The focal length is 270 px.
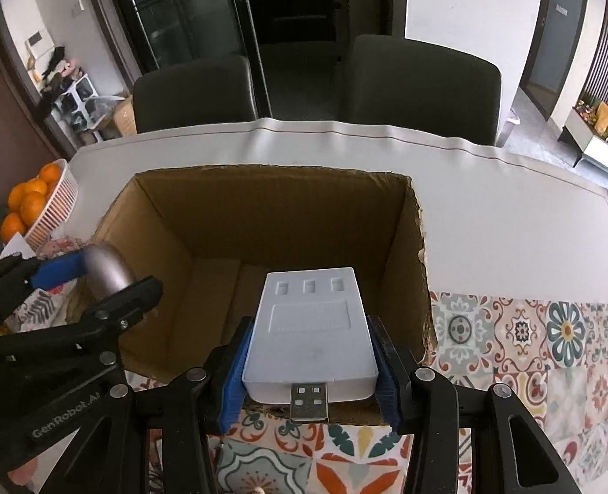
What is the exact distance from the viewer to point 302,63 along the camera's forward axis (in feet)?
7.000

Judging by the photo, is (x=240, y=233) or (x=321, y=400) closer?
(x=321, y=400)

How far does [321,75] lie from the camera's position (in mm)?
1954

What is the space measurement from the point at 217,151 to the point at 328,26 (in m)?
2.803

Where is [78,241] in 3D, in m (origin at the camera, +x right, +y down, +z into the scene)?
(-0.422, -0.013, 0.378)

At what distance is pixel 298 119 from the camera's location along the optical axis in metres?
1.613

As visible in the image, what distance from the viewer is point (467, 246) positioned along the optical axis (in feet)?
0.989

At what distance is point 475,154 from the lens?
38.4 cm

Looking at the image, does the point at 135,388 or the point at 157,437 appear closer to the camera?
the point at 157,437

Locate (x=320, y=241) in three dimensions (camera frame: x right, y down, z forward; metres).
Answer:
(0.015, -0.005, 0.239)

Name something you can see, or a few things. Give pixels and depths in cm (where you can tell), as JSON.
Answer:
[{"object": "patterned cloth", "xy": [548, 346]}, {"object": "flat white USB hub", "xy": [313, 329], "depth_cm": 10.4}]

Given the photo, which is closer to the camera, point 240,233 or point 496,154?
point 240,233

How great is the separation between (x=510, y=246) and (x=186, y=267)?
1.393 feet

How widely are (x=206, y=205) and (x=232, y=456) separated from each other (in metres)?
0.250

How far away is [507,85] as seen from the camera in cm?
86.2

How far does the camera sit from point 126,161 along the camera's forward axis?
48.5cm

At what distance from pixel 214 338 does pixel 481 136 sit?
0.665 meters

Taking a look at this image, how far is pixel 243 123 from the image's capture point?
0.480m
